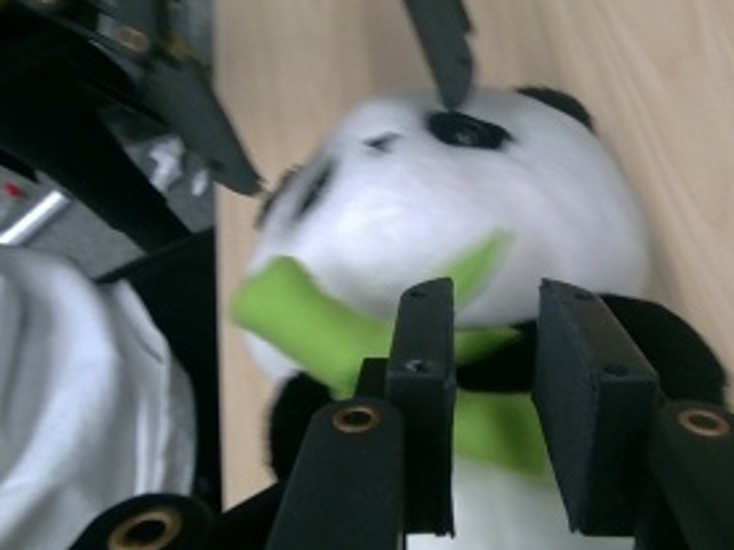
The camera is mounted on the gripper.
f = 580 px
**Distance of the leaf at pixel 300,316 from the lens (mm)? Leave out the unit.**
142

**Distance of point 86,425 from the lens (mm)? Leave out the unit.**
341

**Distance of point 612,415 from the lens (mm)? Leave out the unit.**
70

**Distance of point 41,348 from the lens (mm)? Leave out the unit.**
386

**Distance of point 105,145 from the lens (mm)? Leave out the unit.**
504

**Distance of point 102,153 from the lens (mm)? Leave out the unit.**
506

